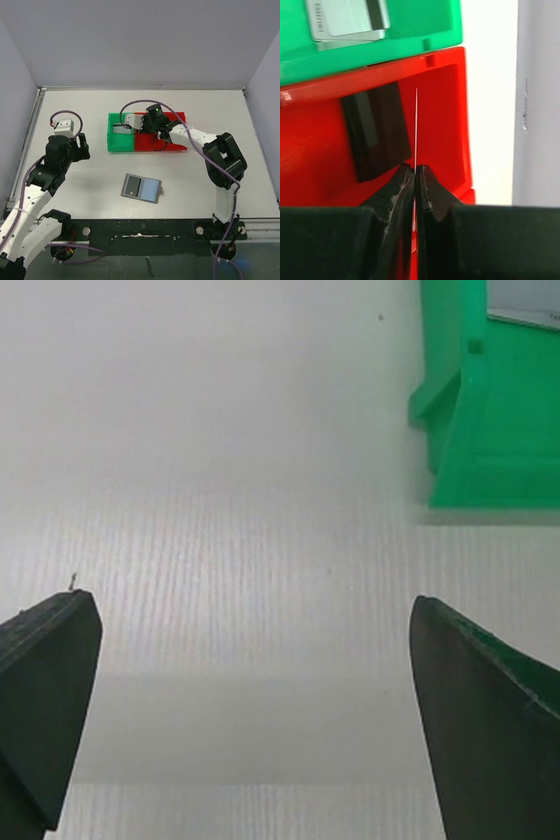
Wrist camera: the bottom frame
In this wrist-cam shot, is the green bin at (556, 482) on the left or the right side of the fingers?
right

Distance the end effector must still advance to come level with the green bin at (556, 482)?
about 12.6 cm

